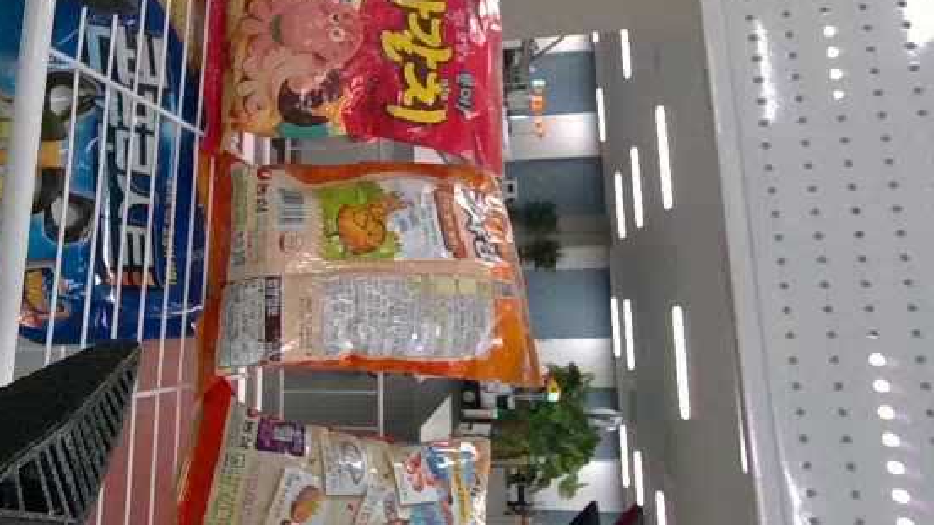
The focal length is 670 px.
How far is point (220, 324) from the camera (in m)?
0.41
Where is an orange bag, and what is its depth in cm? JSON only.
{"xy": [365, 265], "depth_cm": 42.2}
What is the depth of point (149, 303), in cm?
45.8
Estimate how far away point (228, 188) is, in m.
0.44
